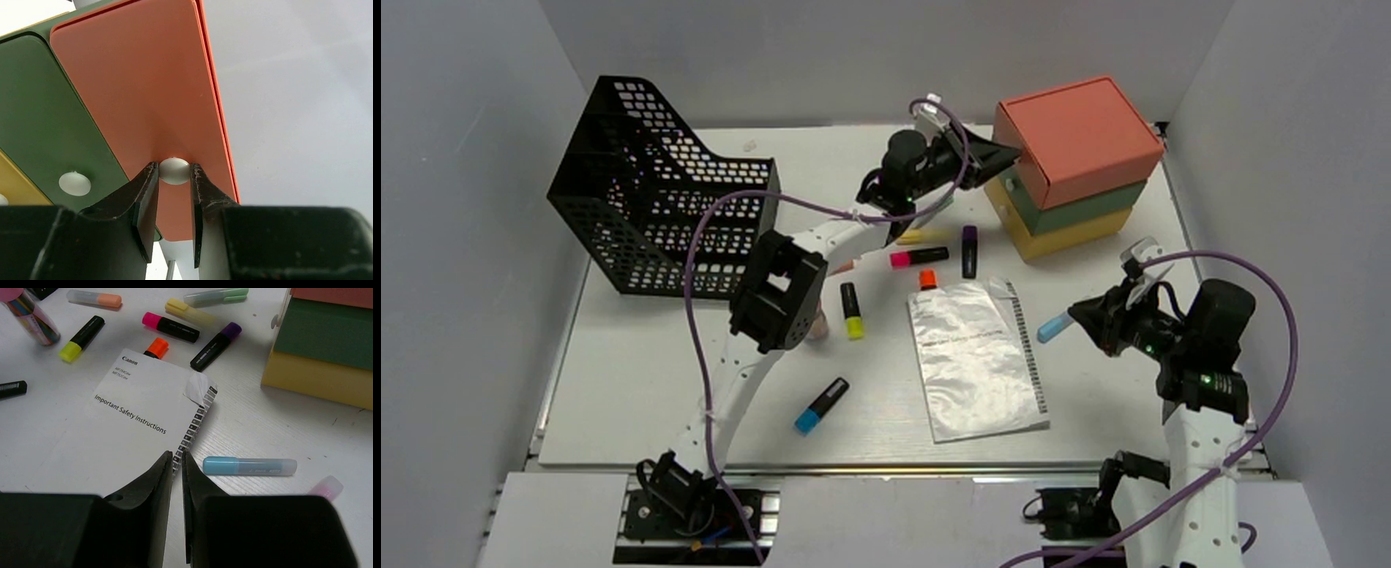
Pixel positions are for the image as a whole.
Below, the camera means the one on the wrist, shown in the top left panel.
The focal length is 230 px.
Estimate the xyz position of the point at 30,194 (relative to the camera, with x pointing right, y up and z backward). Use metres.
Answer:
(-0.122, -0.042, -0.178)

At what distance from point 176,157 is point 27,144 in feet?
0.33

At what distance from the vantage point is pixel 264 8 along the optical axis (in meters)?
0.46

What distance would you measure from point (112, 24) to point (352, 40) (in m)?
0.53

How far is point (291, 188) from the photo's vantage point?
58.3 cm

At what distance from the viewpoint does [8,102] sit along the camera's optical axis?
5.37 inches

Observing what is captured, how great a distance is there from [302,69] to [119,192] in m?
0.51

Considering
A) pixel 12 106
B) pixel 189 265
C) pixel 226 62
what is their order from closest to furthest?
1. pixel 12 106
2. pixel 226 62
3. pixel 189 265

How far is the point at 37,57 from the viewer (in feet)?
0.39

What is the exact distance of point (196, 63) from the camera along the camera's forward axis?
0.368 ft

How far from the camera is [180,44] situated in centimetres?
10.7

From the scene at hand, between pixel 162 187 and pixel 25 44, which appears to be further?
pixel 162 187

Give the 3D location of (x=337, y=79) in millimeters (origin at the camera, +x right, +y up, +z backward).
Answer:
(315, 126, -488)

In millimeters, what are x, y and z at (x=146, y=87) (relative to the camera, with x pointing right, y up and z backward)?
(-21, 27, -119)

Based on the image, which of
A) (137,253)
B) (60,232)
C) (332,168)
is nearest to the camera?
(60,232)

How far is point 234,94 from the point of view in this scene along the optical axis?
1.707ft

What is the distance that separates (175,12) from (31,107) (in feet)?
0.34

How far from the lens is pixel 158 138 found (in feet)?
0.46

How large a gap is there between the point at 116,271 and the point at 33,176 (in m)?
0.14

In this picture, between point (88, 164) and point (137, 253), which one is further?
point (88, 164)

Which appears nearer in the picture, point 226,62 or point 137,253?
point 137,253

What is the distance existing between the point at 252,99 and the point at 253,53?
9.6cm

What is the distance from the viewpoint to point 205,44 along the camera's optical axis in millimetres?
109
